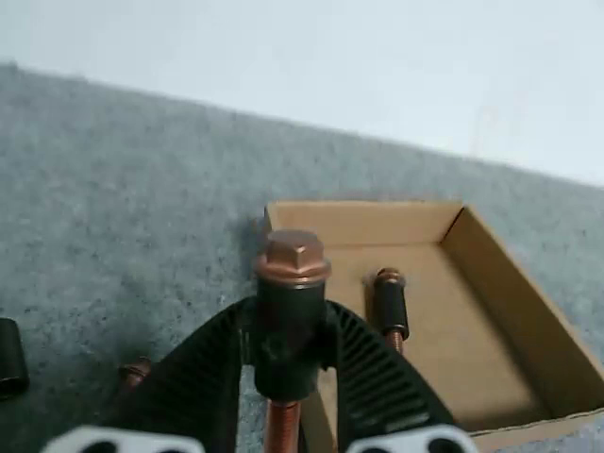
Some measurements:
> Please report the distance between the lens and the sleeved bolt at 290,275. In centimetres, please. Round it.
It's roughly 11 centimetres from the lens.
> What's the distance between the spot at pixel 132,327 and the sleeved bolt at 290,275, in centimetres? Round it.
Best guess: 15 centimetres.
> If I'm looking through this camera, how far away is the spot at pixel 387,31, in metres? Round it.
0.39 metres.
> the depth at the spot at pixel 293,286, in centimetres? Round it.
11 centimetres.
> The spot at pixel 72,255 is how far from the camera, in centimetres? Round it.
It's roughly 25 centimetres from the lens.
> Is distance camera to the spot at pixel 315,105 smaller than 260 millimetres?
No
